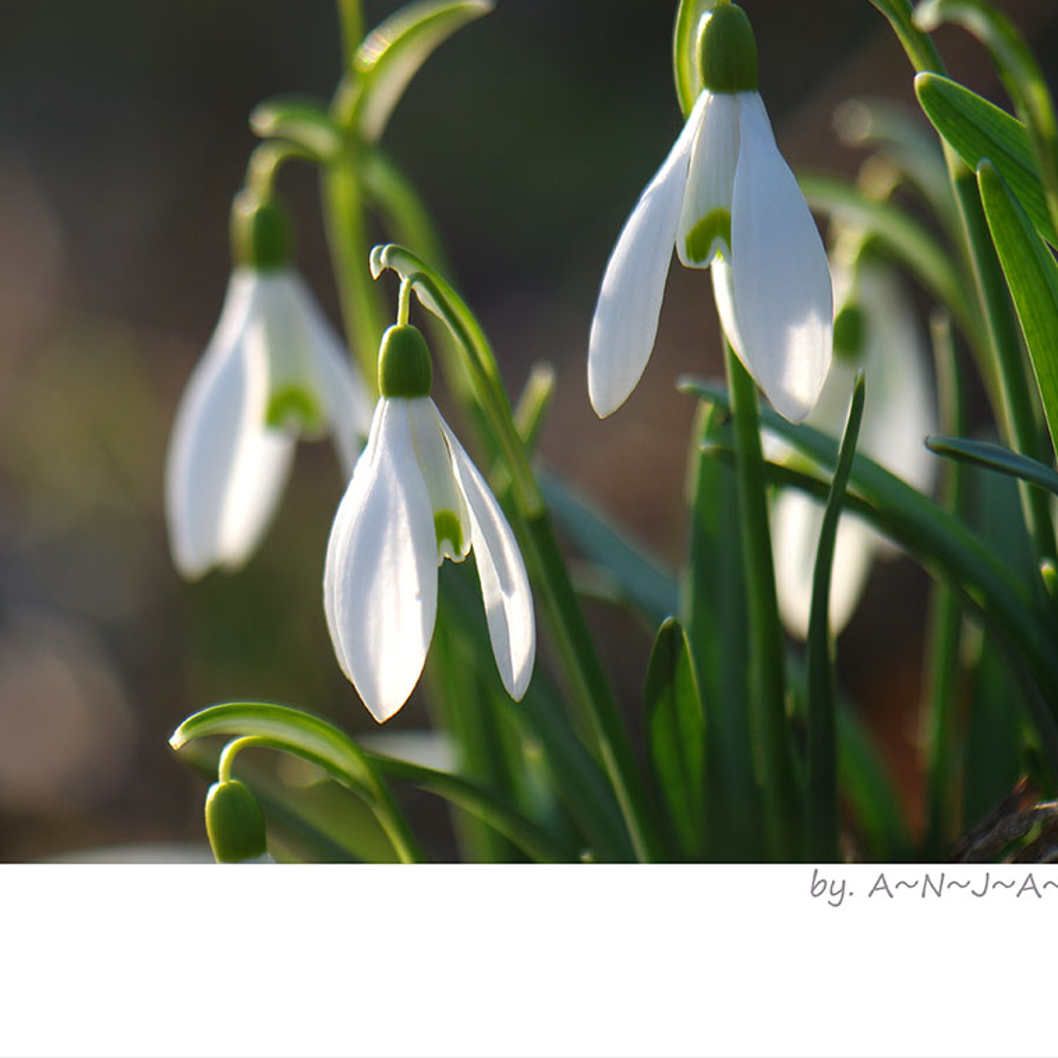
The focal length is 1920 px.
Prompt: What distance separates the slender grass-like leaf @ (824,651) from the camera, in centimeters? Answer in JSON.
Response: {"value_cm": 13.7}

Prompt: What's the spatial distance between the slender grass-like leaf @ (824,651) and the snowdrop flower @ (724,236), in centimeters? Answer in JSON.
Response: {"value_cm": 3.2}

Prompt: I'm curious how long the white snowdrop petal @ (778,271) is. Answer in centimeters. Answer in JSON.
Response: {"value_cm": 2.1}

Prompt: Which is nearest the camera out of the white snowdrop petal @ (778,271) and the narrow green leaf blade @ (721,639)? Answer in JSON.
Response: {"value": "white snowdrop petal"}

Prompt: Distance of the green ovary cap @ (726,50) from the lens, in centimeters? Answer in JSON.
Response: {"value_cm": 12.5}

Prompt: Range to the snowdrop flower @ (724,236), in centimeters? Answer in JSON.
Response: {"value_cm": 12.7}

